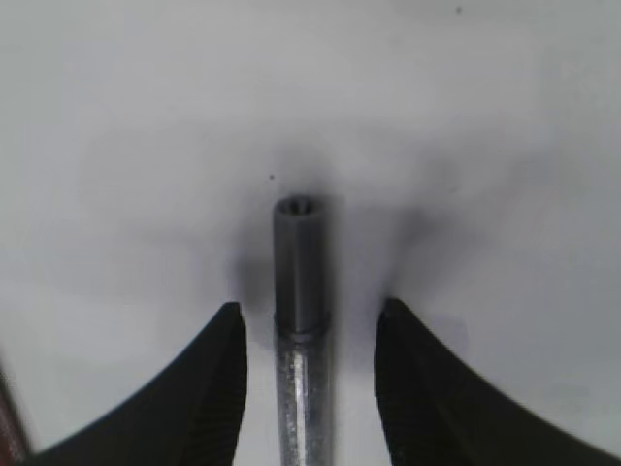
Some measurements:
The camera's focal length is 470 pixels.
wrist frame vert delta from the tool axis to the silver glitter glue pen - Up: 10 mm.
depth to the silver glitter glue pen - 109 mm.
